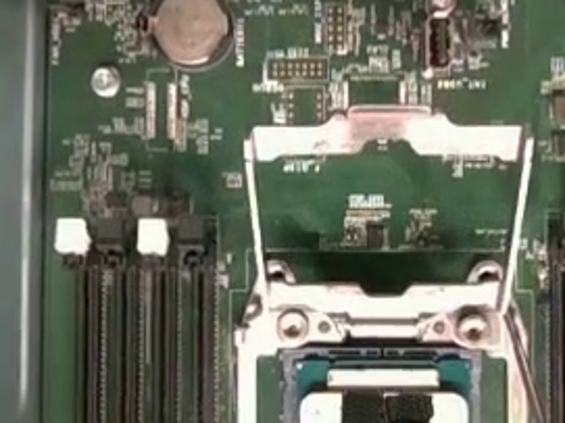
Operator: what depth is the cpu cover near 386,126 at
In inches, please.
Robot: 8.4 in, roughly.
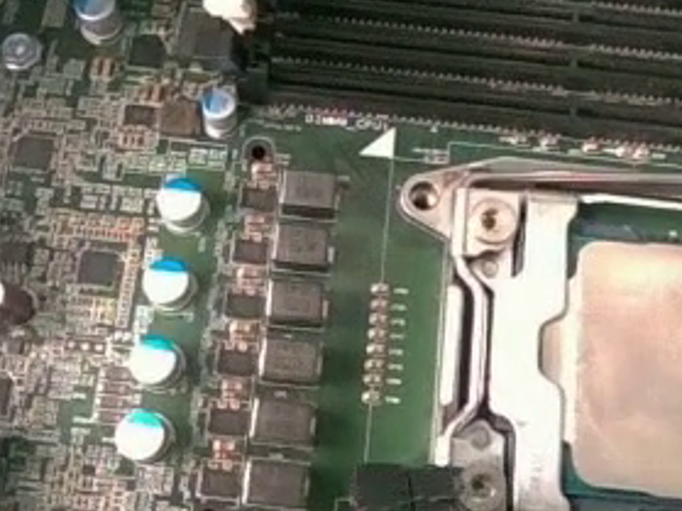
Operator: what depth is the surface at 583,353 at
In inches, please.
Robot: 6.7 in, roughly.
